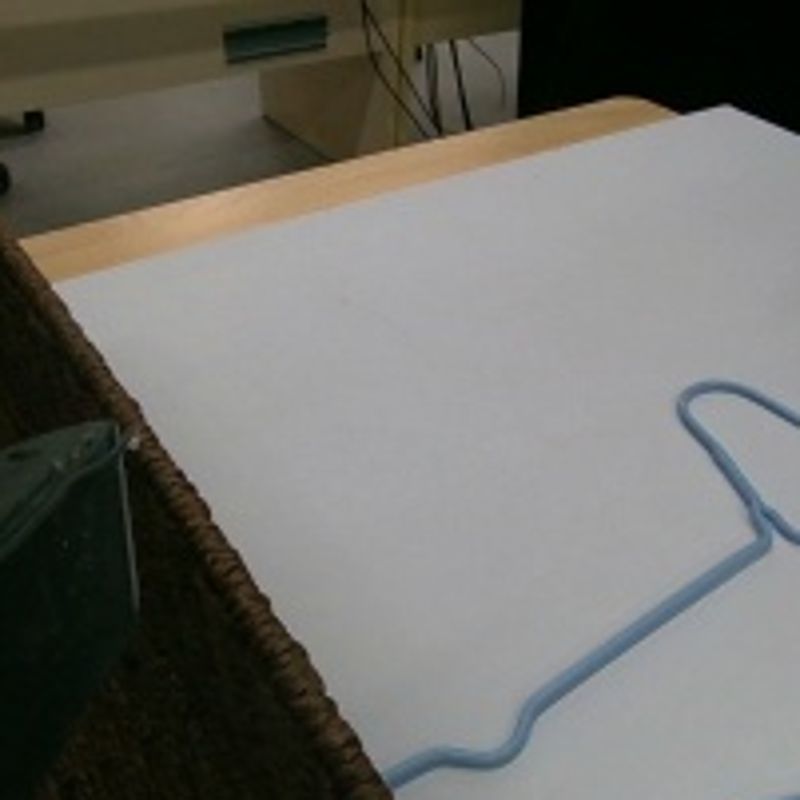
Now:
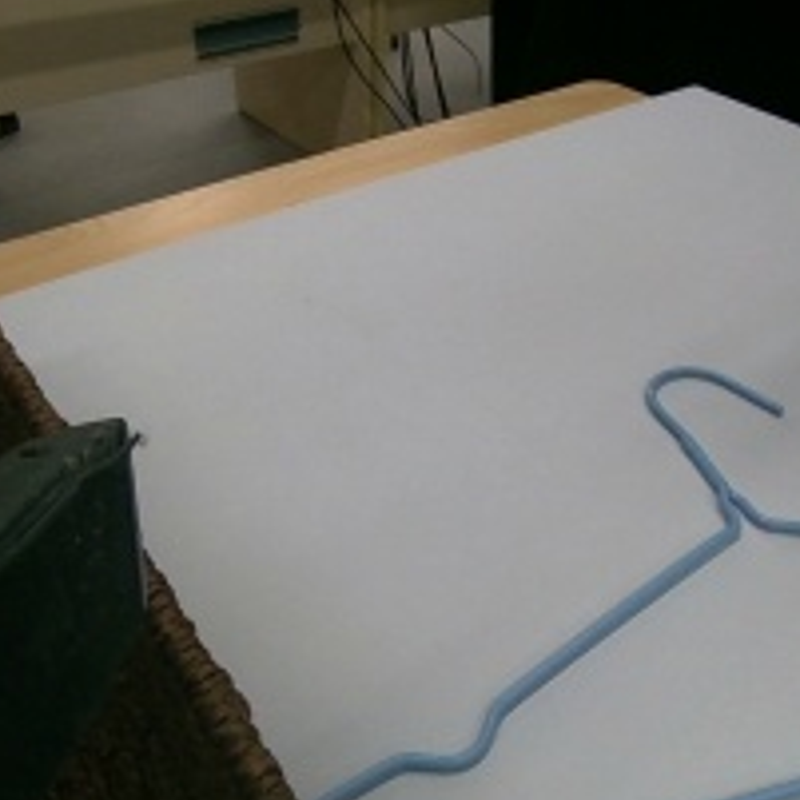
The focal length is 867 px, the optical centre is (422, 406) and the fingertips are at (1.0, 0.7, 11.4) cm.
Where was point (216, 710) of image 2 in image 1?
[296, 682]
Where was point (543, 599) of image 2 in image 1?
[575, 602]
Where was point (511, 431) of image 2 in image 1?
[543, 436]
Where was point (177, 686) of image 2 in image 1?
[249, 661]
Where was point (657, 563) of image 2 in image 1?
[689, 571]
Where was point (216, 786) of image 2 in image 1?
[284, 760]
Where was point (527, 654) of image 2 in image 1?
[560, 656]
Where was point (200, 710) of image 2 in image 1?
[280, 682]
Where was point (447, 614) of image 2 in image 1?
[481, 613]
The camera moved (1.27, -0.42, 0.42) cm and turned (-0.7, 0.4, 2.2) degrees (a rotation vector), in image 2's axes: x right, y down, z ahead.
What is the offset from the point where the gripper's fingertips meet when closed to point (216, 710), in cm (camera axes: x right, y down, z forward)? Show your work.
In image 1: (296, 682)
Lens distortion: small
With the camera's turn undone = (296, 682) rotated by (0.7, -0.4, -2.2) degrees = (301, 675)
Parallax in x = 301 - 216 = 85 px
Pixels from centre = 301 - 422 = -121 px
Depth = (focal length * move right - pixels from centre * move ahead) / parallax = (867 * 1.27 - (-121) * 0.42) / 85 = (1101.09 - (-50.82)) / 85 = 1151.91 / 85 = 13.6 cm
Right of the camera = (x - centre x) * depth / focal length = (216 - 422) * 13.6 / 867 = -3.2 cm
Down from the camera = (y - centre y) * depth / focal length = (710 - 406) * 13.6 / 867 = 4.8 cm
From the fingertips = (right, down, depth) - fingertips = (-3.2, 4.8, 13.6) - (1.0, 0.7, 11.4) = (-4.2, 4.1, 2.2) cm
If I closed now, would that point be between the fingertips? no
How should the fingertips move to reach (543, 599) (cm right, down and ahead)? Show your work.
In image 1: (575, 602)
Lens distortion: small
With the camera's turn undone = (575, 602) rotated by (0.7, -0.4, -2.2) degrees = (576, 585)
Parallax in x = 576 - 543 = 33 px
Pixels from centre = 576 - 422 = 154 px
Depth = (focal length * move right - pixels from centre * move ahead) / parallax = (867 * 1.27 - 154 * 0.42) / 33 = (1101.09 - 64.68) / 33 = 1036.41 / 33 = 31.4 cm
Right of the camera = (x - centre x) * depth / focal length = (543 - 422) * 31.4 / 867 = 4.4 cm
Down from the camera = (y - centre y) * depth / focal length = (599 - 406) * 31.4 / 867 = 7.0 cm
From the fingertips = (right, down, depth) - fingertips = (4.4, 7.0, 31.4) - (1.0, 0.7, 11.4) = (3.4, 6.3, 20.0) cm
If I closed now, would that point be between the fingertips? no
